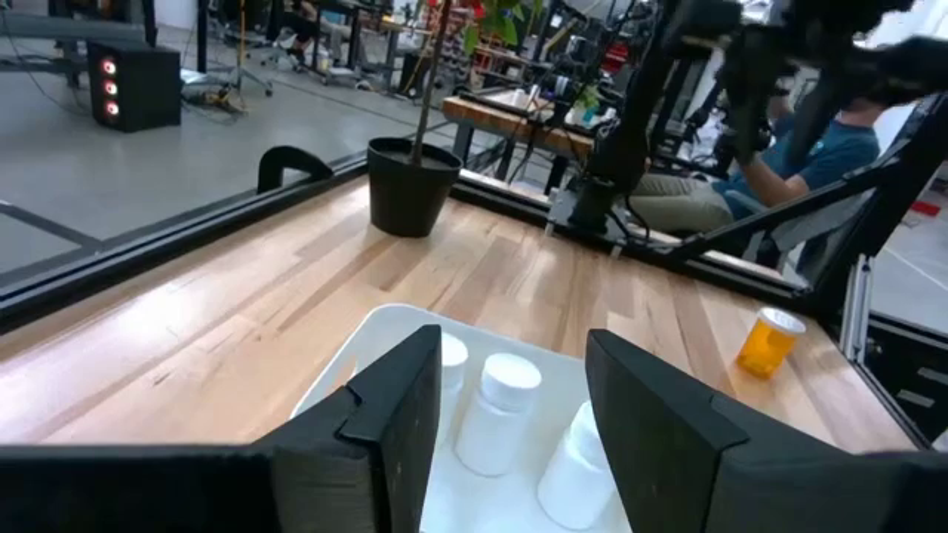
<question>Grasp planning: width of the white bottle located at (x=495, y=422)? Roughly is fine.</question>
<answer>40 mm.</answer>
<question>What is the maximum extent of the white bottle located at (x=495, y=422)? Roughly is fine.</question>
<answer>79 mm.</answer>
